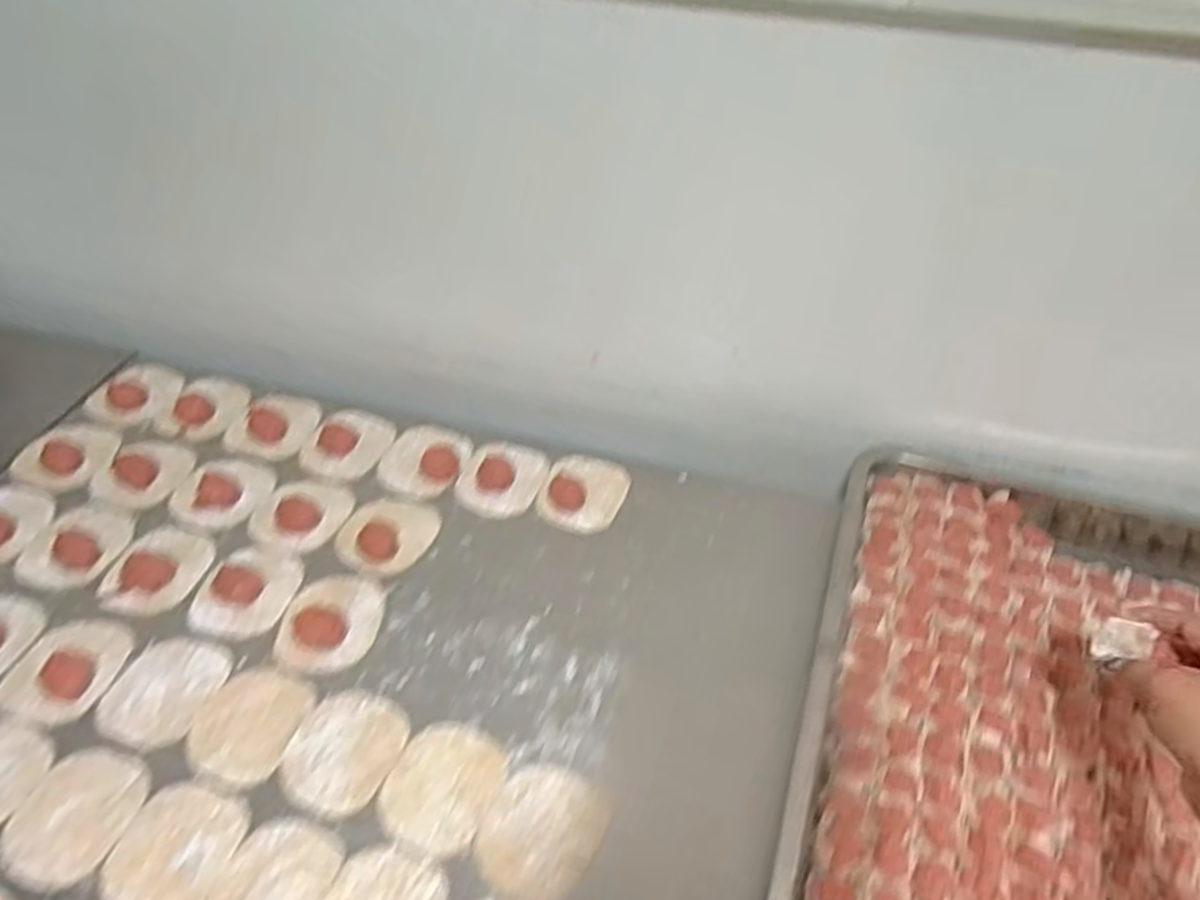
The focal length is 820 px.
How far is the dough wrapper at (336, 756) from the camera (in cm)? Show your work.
Endpoints: (379, 696), (304, 810)
Physical span ≈ 9.7 cm
Apparent span = sqrt((379 - 304)^2 + (810 - 696)^2) = 136 px
Distance from the camera = focal length * physical span / apparent span = 820 * 9.7 / 136 = 58.5 cm
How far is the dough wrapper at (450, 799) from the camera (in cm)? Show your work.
Endpoints: (472, 726), (409, 845)
Physical span ≈ 9.3 cm
Apparent span = sqrt((472 - 409)^2 + (845 - 726)^2) = 135 px
Distance from the camera = focal length * physical span / apparent span = 820 * 9.3 / 135 = 56.5 cm
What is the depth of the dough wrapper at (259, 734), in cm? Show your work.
Endpoints: (280, 671), (213, 779)
Physical span ≈ 9.4 cm
Apparent span = sqrt((280 - 213)^2 + (779 - 671)^2) = 127 px
Distance from the camera = focal length * physical span / apparent span = 820 * 9.4 / 127 = 60.7 cm
